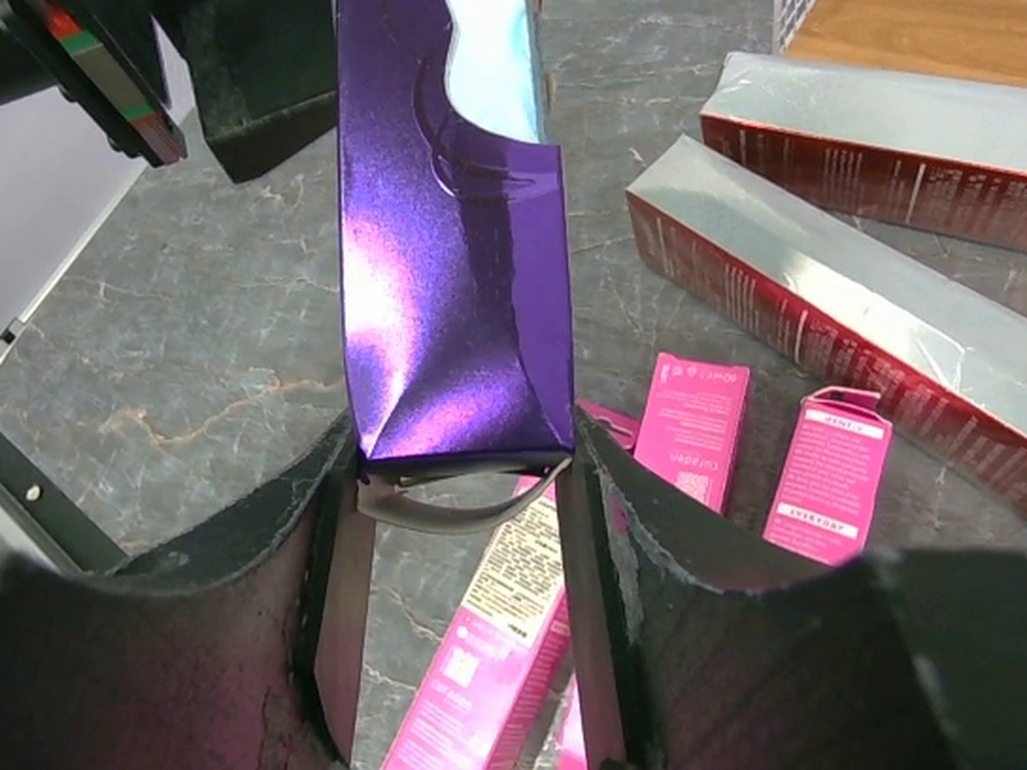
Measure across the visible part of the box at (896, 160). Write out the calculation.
Real size ≈ 6.4 cm
Opposite edges: (889, 221), (908, 73)
Apparent size = √((908 − 889)² + (221 − 73)²) = 149 px
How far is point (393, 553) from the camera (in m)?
0.352
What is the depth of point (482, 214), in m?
0.131
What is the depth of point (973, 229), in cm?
31.2
